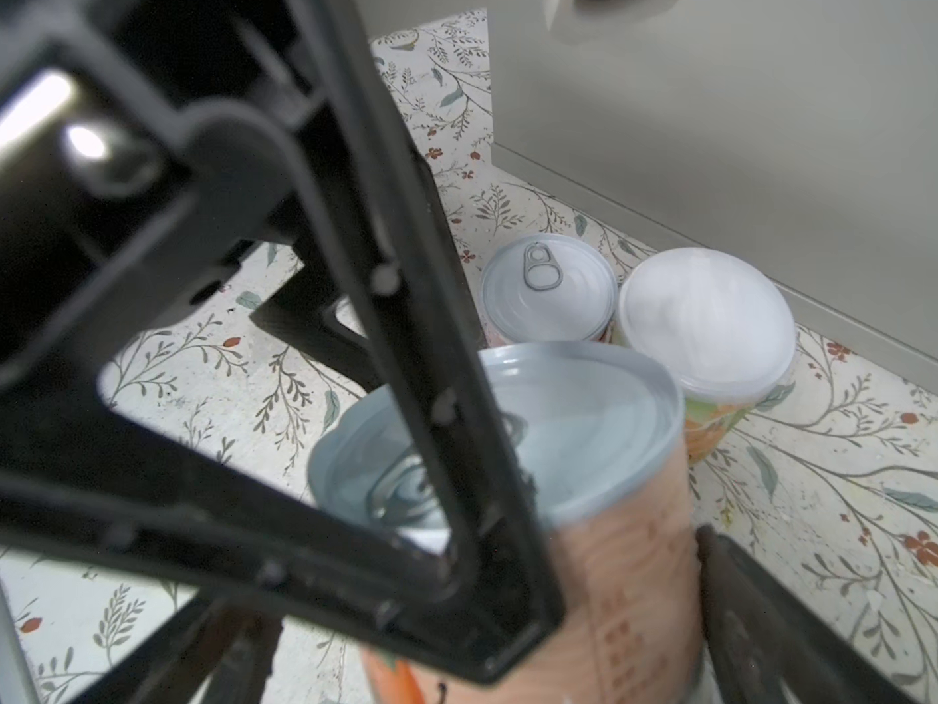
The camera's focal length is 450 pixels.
(1) Report the horizontal and vertical correction that brings the gripper in line with the pull-tab can at (587, 400). Measure in mm.
Solution: 20 right, 30 up
(2) how much further forward from the jaw tips to the pull-tab can at (587, 400)
Measure in mm. Number only.
Solution: 11
